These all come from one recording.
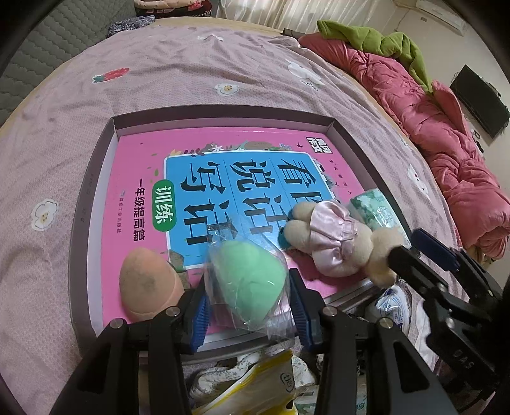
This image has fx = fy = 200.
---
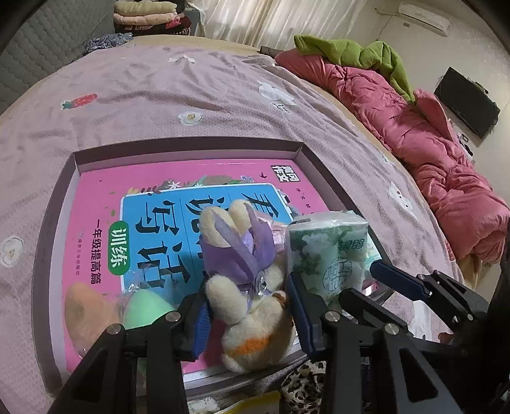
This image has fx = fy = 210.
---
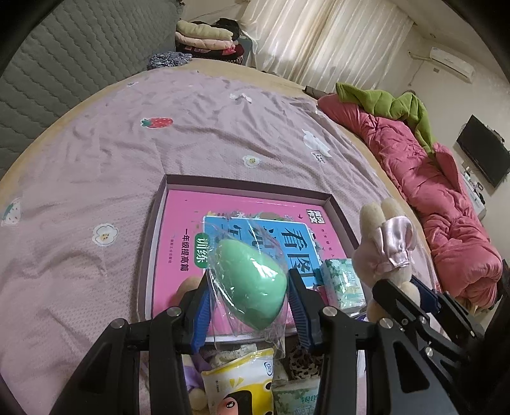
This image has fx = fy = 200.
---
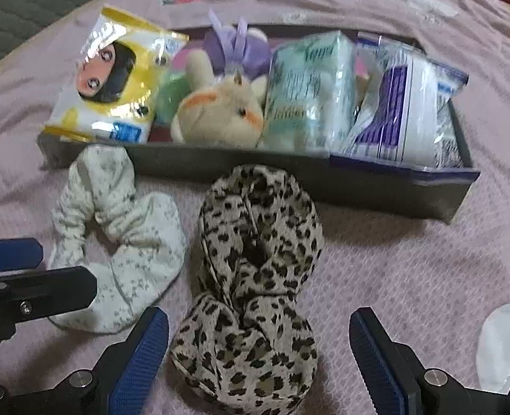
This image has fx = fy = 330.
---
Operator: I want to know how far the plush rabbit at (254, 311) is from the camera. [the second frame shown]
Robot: 0.095 m.
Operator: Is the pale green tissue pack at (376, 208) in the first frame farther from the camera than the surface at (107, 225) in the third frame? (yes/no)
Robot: No.
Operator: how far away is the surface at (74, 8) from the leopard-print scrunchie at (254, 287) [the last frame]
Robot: 0.855 m.
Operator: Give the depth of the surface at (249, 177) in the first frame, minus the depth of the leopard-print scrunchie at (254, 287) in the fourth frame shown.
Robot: 0.047 m.
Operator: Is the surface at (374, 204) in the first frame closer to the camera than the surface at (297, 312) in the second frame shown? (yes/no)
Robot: No.
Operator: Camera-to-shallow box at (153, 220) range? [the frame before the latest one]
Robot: 0.217 m.
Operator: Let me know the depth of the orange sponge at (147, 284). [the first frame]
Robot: 0.082 m.
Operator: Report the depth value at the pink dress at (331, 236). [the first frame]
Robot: 0.134 m.
